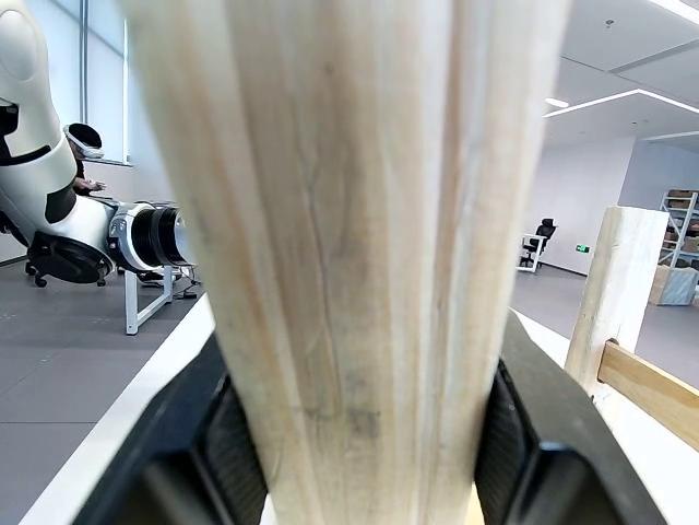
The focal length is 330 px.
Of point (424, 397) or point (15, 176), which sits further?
point (15, 176)

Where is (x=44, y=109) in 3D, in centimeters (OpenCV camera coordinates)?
(-25.6, -13.4, 26.2)

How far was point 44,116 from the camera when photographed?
0.860ft

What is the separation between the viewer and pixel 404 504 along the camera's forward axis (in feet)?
0.223

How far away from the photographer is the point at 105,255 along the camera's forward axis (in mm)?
321

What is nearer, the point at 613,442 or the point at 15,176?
the point at 613,442

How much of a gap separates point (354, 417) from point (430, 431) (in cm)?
1.4

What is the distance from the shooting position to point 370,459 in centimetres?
6.6

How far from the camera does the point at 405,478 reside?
6.6 cm

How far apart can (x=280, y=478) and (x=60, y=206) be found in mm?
353

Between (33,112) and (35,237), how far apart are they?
0.349ft

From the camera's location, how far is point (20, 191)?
0.269 meters

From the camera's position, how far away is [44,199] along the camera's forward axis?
280 mm

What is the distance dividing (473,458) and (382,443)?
0.059 feet

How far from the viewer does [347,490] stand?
0.074 meters

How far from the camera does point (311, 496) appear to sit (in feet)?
0.240

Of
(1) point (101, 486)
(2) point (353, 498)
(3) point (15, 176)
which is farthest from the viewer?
(3) point (15, 176)

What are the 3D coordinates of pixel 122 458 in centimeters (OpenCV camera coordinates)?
(-3.9, 3.0, 5.4)

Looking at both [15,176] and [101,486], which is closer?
[101,486]

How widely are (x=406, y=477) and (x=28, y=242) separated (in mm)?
397

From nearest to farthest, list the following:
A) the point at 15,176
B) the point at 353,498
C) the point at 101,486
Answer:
the point at 101,486 → the point at 353,498 → the point at 15,176

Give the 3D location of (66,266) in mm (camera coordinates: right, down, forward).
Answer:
(-278, -10, 310)

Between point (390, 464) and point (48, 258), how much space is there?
376 mm
